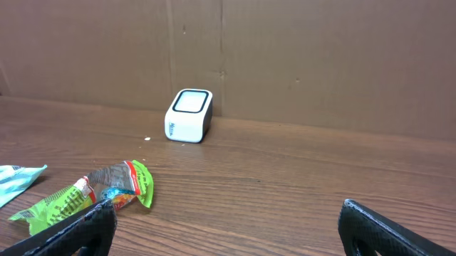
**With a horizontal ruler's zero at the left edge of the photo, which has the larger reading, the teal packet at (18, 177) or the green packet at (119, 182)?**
the green packet

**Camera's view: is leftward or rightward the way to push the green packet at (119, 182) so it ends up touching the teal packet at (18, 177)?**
leftward

